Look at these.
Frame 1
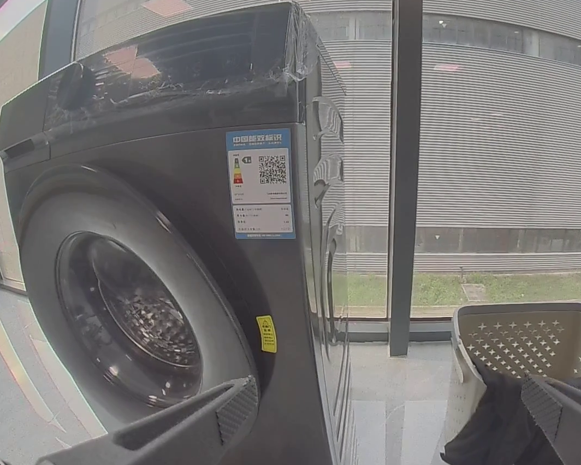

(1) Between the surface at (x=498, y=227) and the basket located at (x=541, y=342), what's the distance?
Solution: approximately 453mm
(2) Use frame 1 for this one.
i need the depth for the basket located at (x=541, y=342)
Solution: approximately 478mm
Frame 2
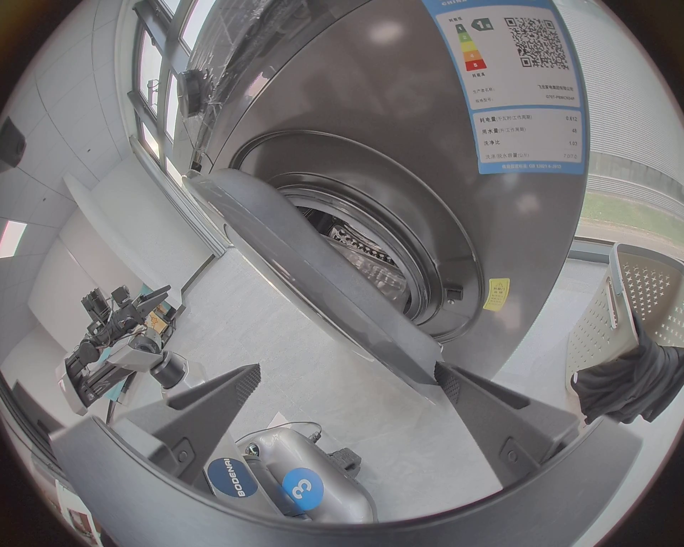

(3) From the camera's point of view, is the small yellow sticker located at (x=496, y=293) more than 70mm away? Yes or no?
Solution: yes
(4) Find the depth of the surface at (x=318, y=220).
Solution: approximately 554mm
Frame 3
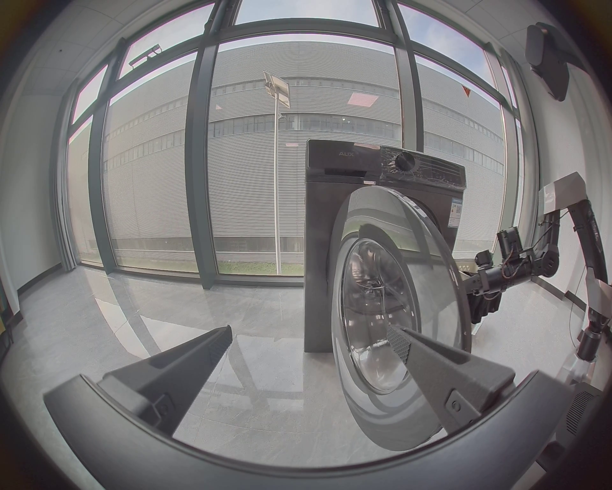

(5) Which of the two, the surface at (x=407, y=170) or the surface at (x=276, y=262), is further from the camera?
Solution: the surface at (x=276, y=262)
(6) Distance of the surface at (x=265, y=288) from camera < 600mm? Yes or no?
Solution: no
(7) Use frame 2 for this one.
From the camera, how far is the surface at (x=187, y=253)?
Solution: approximately 2349mm
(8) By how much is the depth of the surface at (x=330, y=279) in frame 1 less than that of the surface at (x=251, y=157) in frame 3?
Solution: 578mm
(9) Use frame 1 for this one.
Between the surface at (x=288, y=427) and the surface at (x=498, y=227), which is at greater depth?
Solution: the surface at (x=498, y=227)
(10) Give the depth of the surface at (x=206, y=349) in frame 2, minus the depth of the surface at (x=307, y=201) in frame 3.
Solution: 773mm
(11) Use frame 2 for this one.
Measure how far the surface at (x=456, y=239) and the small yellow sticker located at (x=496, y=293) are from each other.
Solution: approximately 73mm
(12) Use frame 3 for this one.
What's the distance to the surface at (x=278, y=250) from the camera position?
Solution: approximately 1207mm
